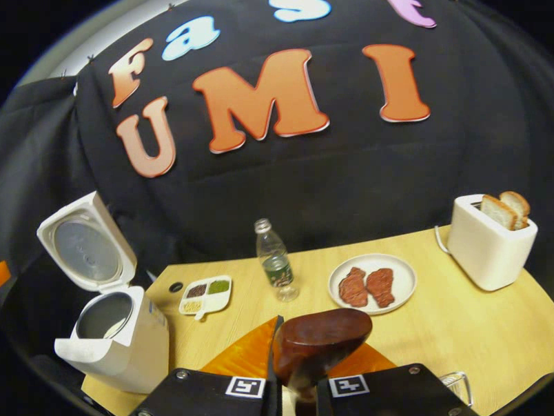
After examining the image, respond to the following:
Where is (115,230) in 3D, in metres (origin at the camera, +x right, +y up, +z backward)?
(-0.339, -0.047, -0.368)

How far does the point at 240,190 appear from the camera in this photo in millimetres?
707

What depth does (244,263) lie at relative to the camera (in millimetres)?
728

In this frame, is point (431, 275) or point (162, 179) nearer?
point (431, 275)

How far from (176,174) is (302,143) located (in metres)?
0.455

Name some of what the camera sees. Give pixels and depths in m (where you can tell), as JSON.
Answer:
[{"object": "water bottle", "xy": [275, 260]}, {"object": "toaster", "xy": [489, 243]}, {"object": "sectioned dish", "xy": [204, 294], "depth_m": 0.574}]

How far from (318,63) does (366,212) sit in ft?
1.753

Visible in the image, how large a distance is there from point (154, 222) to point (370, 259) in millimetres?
878

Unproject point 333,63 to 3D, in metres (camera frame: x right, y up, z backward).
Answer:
(0.145, 0.465, -0.484)

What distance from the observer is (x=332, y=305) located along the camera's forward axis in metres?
0.437

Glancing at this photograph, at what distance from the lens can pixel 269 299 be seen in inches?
20.25

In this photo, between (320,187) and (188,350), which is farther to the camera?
(320,187)

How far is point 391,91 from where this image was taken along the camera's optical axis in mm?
485

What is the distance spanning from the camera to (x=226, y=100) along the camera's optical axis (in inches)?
22.84

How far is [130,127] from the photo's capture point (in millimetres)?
684

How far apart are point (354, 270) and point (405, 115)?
51.2cm

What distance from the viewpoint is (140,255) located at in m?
1.010
